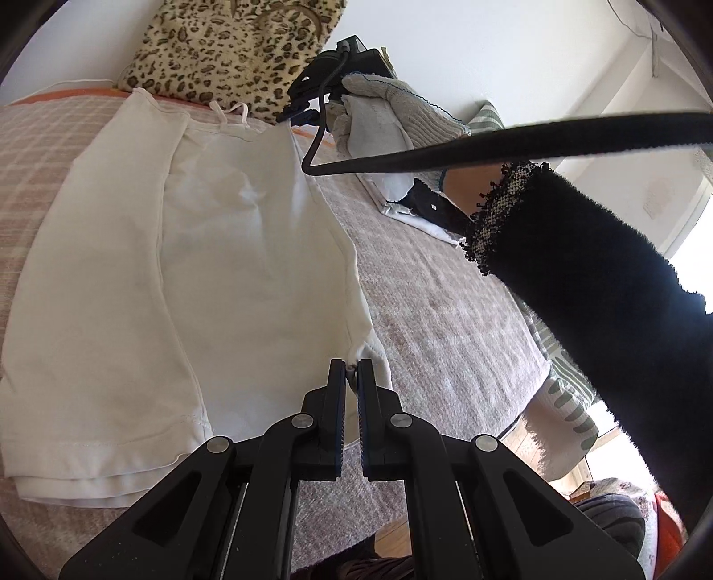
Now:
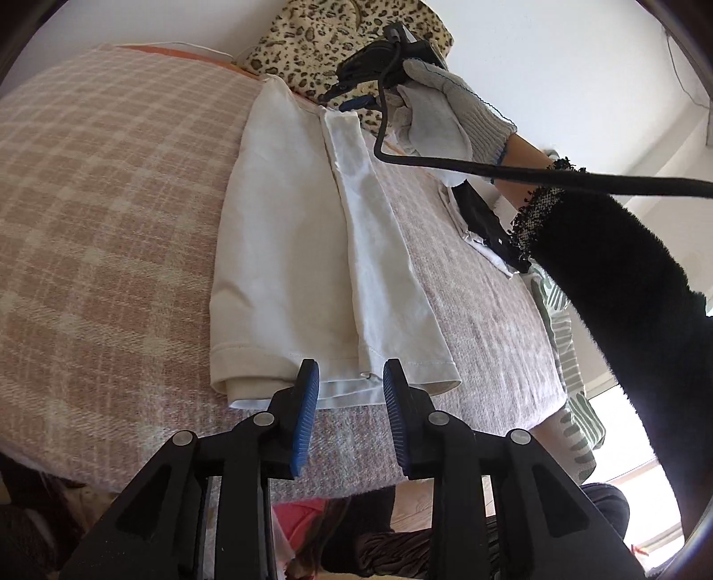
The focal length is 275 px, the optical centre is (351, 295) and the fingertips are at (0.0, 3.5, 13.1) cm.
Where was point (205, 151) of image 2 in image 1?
[33, 204]
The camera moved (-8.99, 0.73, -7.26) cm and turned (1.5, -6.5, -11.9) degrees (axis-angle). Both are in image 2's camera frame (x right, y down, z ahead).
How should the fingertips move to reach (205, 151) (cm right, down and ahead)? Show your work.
Same point in image 1: (33, 204)
Lens distortion: too large to triangulate
Estimated depth ≈ 18.6 cm
Right of the camera ≈ -12.5 cm
Down from the camera ≈ -12.3 cm
From the fingertips = (right, down, depth) − fingertips = (-12.5, -12.3, 18.6) − (0.0, 3.5, 13.1) = (-12.5, -15.8, 5.5) cm
If I closed now, would that point be between the fingertips? no
